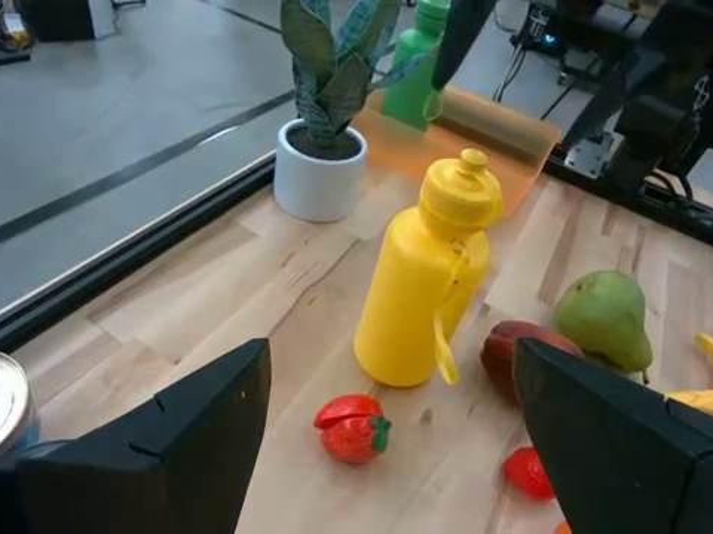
Query: The point at x=115, y=254 — depth in centimeters?
Result: Approximately 40.8 centimetres
Query: If I drew a straight line from the point at x=115, y=254 to the point at x=358, y=349, how long would it be in centimeters?
Result: Approximately 22.3 centimetres
Query: Need the closer of the point at x=682, y=153 and the point at x=64, y=49 to the camera.
Result: The point at x=682, y=153
